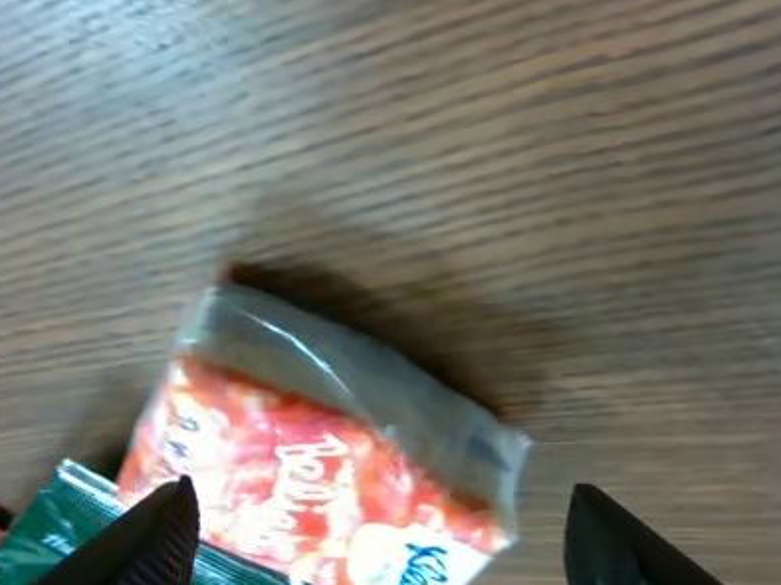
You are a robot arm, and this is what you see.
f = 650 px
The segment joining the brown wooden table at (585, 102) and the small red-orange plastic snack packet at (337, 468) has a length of 7.4 cm.
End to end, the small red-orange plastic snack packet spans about 6.8 cm.
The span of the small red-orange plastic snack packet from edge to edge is 4.8 cm.
